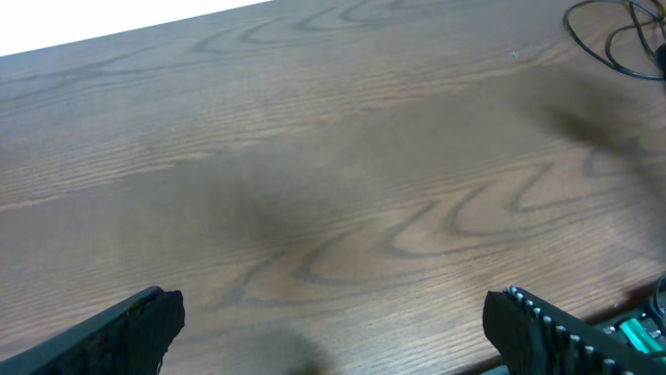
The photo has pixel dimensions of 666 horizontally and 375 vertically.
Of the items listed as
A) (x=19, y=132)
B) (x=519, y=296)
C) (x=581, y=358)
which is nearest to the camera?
(x=581, y=358)

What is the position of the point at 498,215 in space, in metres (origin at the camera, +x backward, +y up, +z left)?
(-0.467, -0.038, -0.226)

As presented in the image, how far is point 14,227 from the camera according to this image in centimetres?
46.1

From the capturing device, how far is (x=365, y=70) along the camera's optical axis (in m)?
0.60

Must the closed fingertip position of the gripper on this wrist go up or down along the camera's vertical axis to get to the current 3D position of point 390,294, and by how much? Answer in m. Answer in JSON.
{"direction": "down", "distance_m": 0.098}

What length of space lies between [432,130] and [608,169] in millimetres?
265

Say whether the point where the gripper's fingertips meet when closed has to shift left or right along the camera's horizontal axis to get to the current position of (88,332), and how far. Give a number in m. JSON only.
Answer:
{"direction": "left", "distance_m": 0.049}

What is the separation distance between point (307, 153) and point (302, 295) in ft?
0.69

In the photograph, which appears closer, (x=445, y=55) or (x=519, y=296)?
(x=519, y=296)

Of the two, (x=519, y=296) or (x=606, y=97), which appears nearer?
(x=519, y=296)

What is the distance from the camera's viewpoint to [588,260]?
43.5 centimetres

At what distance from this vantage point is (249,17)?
2.212 feet

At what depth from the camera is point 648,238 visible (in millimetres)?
450

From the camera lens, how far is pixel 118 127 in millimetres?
543

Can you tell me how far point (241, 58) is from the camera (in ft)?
2.02

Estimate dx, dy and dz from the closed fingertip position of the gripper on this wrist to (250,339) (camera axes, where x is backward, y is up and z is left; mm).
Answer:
(-298, -143, 99)

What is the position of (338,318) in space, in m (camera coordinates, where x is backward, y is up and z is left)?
(-0.404, -0.156, -0.003)

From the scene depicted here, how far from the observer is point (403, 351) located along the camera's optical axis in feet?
1.27

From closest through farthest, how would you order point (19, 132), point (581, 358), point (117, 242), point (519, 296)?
point (581, 358), point (519, 296), point (117, 242), point (19, 132)

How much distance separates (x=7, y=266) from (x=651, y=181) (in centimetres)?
89.8

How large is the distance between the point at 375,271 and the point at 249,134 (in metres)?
0.28

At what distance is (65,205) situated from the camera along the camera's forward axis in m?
0.48

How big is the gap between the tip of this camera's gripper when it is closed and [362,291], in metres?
0.34

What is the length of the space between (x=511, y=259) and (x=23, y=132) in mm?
761

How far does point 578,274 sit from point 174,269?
0.52 m

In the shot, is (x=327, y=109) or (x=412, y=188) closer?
(x=412, y=188)

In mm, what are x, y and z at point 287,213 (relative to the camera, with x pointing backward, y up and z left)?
(-469, -35, 67)
